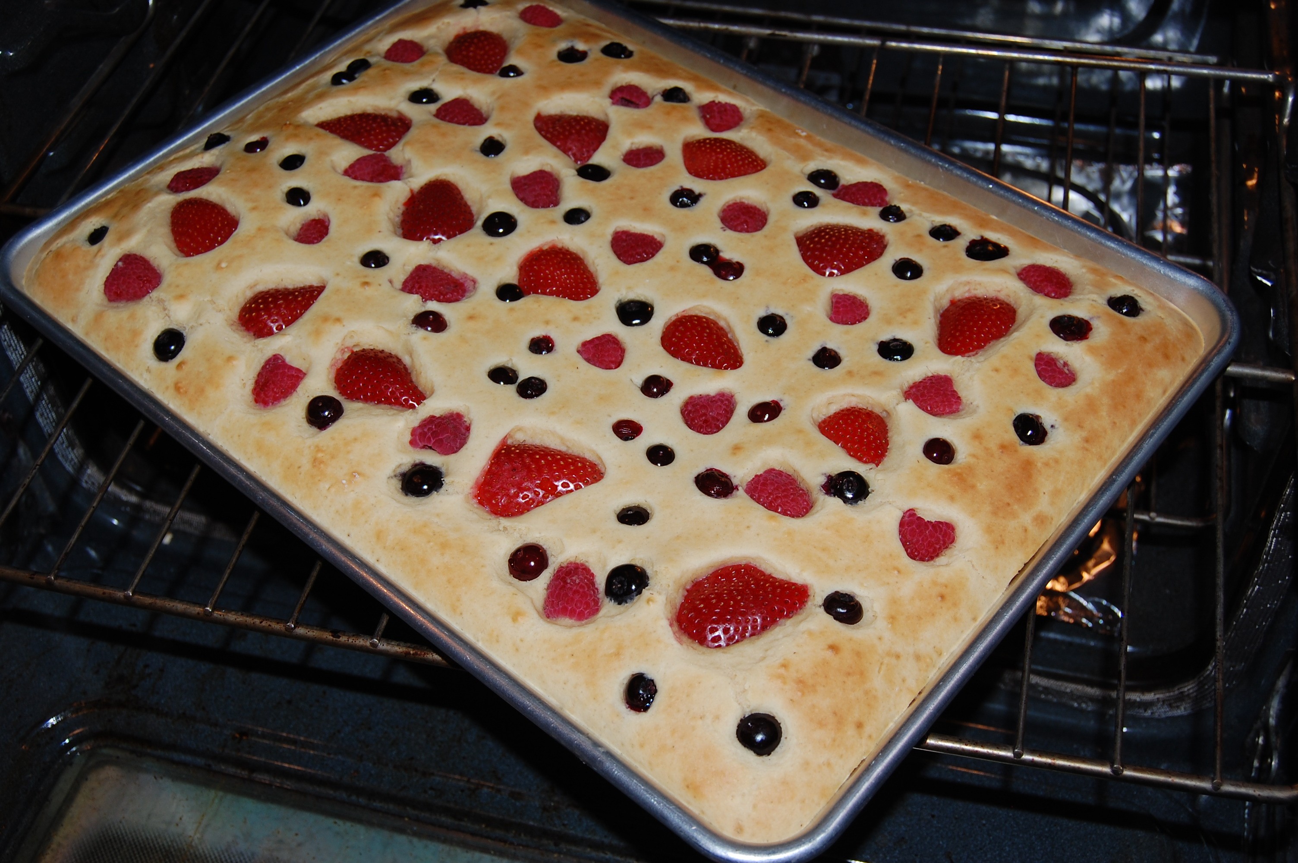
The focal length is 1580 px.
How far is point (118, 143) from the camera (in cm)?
77.9
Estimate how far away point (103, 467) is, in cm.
77.4
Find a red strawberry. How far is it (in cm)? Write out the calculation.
Pixel: (531, 478)
Opposite edges: (474, 488), (597, 465)
Apparent size = √((597 - 474)² + (488 - 465)²) = 125 px
Real size ≈ 4.8 cm
Distance = focal length · real size / apparent size = 1580 · 4.8 / 125 = 60.7 cm
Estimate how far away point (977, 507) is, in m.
0.593
